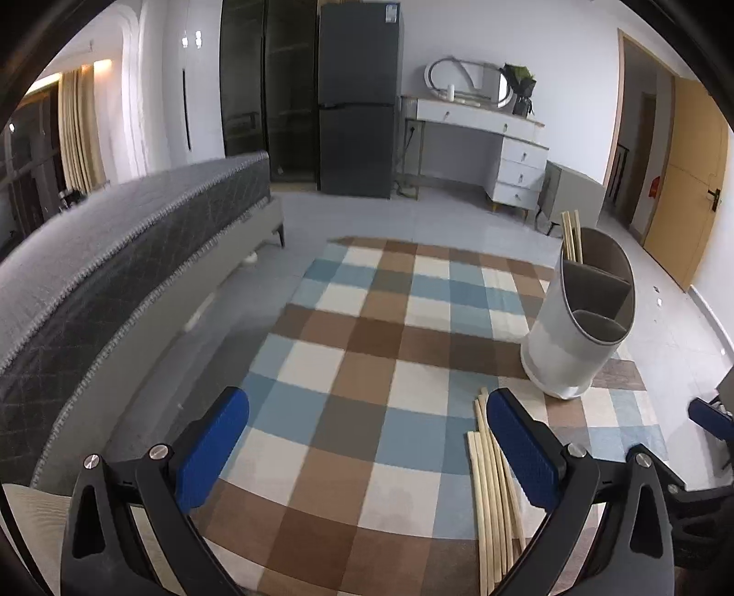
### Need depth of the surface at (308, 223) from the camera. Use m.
1.44

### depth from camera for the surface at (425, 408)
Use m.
0.27

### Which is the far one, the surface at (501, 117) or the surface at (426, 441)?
surface at (501, 117)

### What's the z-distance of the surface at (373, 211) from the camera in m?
1.60

